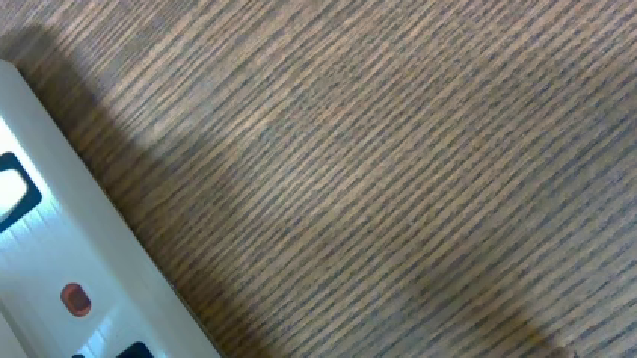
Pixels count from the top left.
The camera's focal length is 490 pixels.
How far does point (447, 56) lie from the point of view of this shot? Reply in plain English.
That's 4 in.
nearer the camera? point (187, 49) or point (535, 197)
Reply in plain English.
That's point (535, 197).
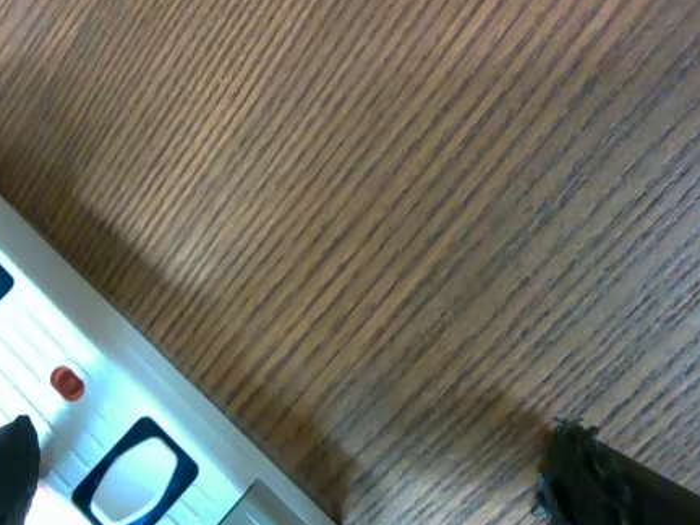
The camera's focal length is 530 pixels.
How far does point (496, 274) lie from the point of view of this shot? Reply in plain English.
That's 4 in.
